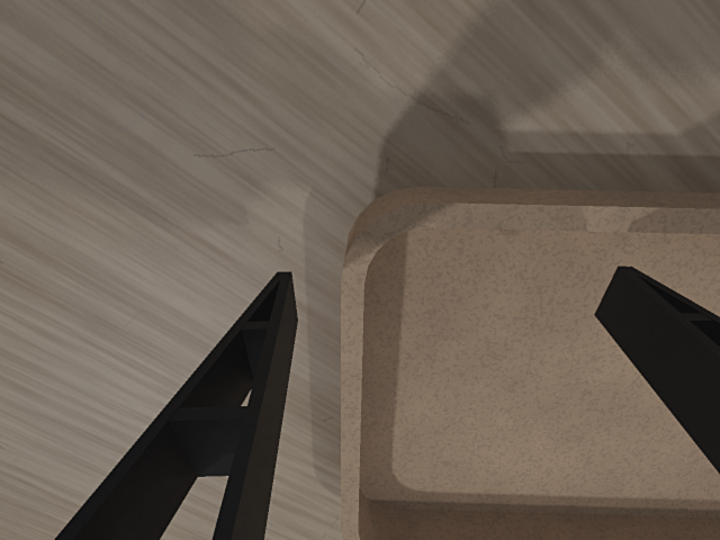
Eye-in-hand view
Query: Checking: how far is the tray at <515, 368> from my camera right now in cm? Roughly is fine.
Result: Around 16cm
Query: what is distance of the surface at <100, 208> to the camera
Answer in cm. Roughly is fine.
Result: Around 14cm
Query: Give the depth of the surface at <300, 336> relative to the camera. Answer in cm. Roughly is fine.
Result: Around 16cm
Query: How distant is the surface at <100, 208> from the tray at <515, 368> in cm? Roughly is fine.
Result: Around 18cm
